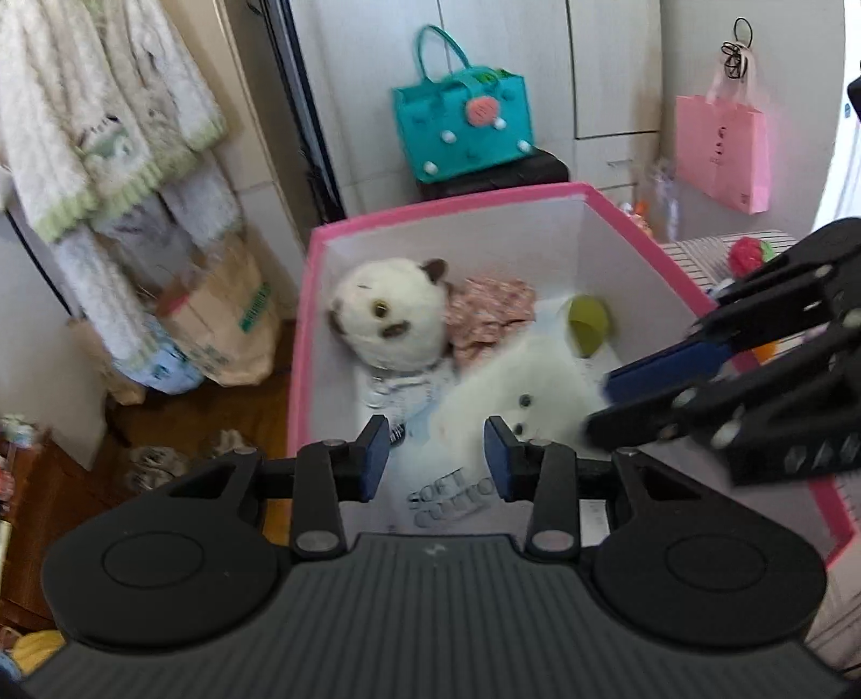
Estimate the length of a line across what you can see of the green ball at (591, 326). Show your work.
Physical size ≈ 4.2 cm
Edges: (581, 294), (598, 348)
Size in the image = √((598 − 581)² + (348 − 294)²) = 57 px
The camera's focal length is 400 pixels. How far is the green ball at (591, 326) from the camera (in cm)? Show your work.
Distance = focal length × physical size ÷ size in the image = 400 × 4.2 ÷ 57 = 29.5 cm
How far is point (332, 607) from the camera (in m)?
0.042
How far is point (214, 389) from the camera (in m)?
1.218
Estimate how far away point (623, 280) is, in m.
0.248
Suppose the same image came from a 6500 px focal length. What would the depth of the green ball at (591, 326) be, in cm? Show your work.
Distance = focal length × physical size ÷ size in the image = 6500 × 4.2 ÷ 57 = 478.9 cm
